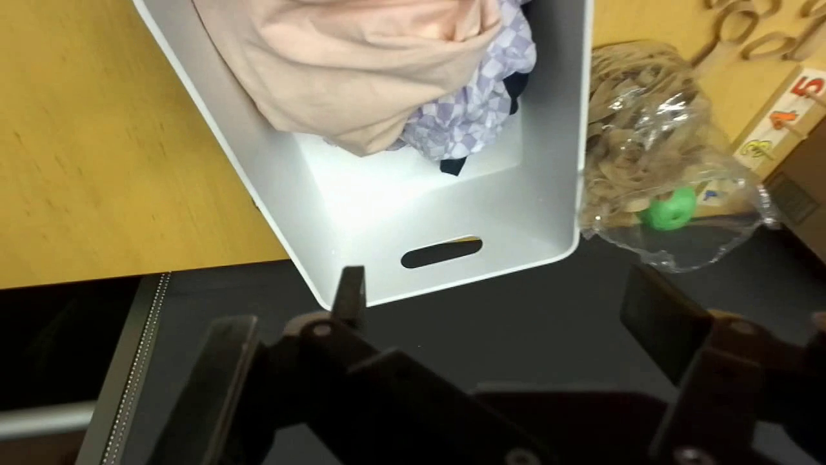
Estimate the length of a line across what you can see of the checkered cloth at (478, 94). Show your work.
Physical size ≈ 13.4 cm
Edge pixels: (429, 158), (529, 28)
Apparent size = √((529 - 429)² + (158 - 28)²) = 164 px
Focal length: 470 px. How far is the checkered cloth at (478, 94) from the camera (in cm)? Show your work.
Depth = focal length × physical size / apparent size = 470 × 13.4 / 164 = 38.4 cm
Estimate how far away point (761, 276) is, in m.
0.678
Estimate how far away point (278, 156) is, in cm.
49.2
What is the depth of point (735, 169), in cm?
37.7
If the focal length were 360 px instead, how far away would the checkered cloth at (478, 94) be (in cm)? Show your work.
Depth = focal length × physical size / apparent size = 360 × 13.4 / 164 = 29.4 cm
